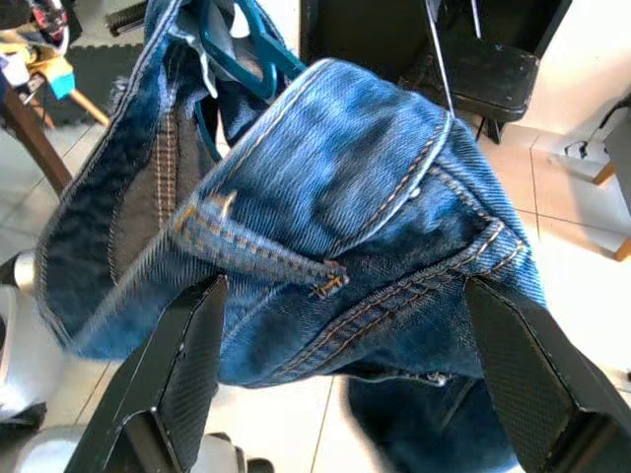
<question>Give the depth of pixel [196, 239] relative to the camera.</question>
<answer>11.1 cm</answer>
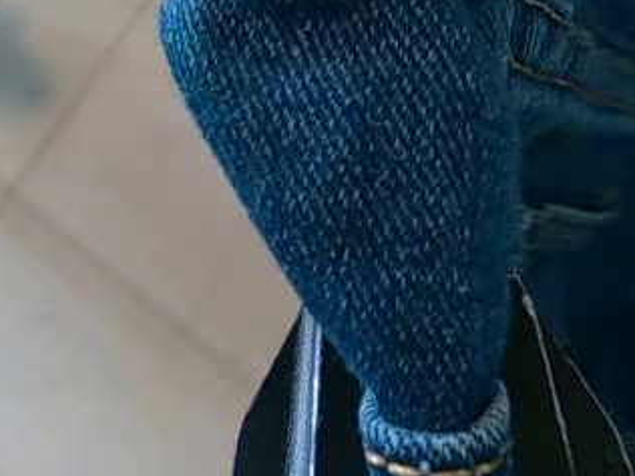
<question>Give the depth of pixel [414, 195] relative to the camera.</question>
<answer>6.1 cm</answer>
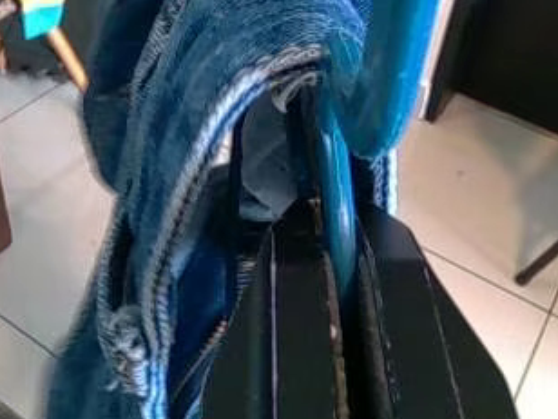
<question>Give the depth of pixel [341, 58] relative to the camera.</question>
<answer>7.7 cm</answer>
